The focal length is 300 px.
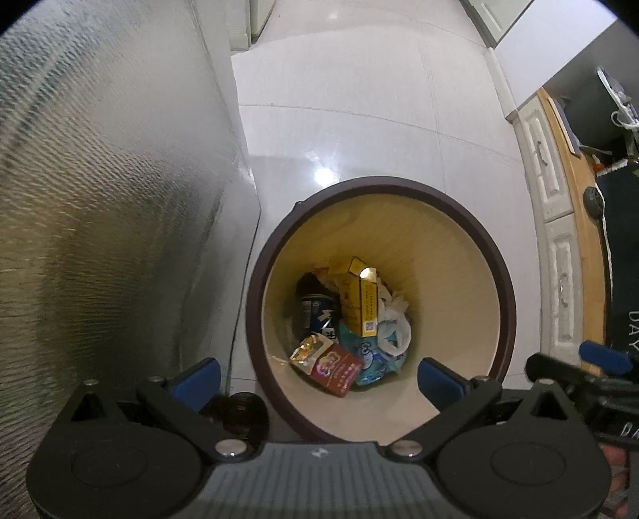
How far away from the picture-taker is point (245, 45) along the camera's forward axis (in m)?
0.781

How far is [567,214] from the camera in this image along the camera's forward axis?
688 mm

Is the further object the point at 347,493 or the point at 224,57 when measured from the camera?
the point at 224,57

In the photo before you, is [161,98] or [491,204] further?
[491,204]

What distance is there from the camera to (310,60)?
32.42 inches

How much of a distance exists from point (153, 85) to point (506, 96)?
53.40 inches

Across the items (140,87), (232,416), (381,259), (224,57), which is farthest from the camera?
(232,416)

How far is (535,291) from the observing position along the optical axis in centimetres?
83.9

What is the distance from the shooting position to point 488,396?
8.0cm

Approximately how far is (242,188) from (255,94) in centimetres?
53.9

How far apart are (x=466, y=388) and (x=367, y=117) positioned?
936mm

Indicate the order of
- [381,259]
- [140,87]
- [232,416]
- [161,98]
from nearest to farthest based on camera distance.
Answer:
[140,87]
[161,98]
[381,259]
[232,416]

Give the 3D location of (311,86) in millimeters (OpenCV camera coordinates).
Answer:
(-25, -668, 809)

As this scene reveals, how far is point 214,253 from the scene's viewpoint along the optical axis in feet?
1.383

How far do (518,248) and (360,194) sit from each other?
87.5cm

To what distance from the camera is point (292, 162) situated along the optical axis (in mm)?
772

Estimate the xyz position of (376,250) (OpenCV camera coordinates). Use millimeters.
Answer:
(77, -54, 390)

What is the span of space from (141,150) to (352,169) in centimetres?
70.2

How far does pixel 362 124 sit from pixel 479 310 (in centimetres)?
75.6

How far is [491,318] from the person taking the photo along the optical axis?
0.874 ft

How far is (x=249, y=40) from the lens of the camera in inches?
30.27

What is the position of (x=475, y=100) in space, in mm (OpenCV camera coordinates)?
(631, -772, 902)

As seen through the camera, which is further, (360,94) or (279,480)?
(360,94)
